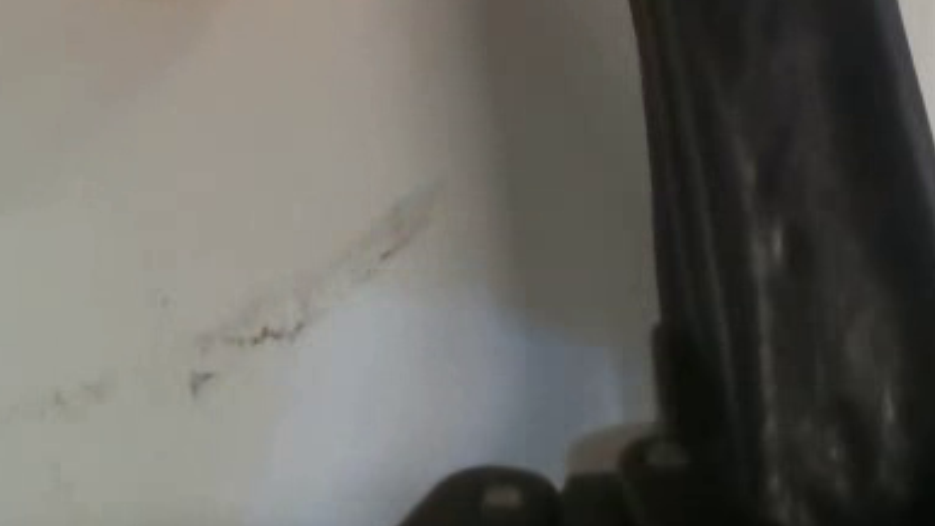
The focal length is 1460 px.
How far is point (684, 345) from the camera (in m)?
0.166
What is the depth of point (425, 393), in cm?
23.6
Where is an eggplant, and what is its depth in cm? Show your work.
Position in the image: (815, 364)
Edge pixels: (645, 85), (906, 43)
Apparent span = sqrt((906 - 645)^2 + (85 - 43)^2) = 264 px
Physical span: about 3.2 cm
Depth = focal length * physical span / apparent span = 1460 * 3.2 / 264 = 17.7 cm
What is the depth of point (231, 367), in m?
0.234
